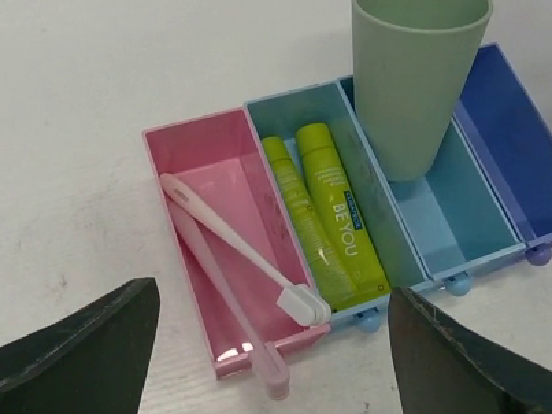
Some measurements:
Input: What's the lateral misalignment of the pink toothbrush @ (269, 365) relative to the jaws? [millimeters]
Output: left: 7 millimetres
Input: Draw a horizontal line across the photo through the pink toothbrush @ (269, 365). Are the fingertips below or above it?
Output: above
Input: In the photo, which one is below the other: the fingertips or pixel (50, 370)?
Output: pixel (50, 370)
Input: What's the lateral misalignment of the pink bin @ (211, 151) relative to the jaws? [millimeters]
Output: left: 58 millimetres
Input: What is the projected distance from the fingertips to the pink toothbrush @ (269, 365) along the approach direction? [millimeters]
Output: 50 millimetres
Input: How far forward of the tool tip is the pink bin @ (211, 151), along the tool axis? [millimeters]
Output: 228 millimetres
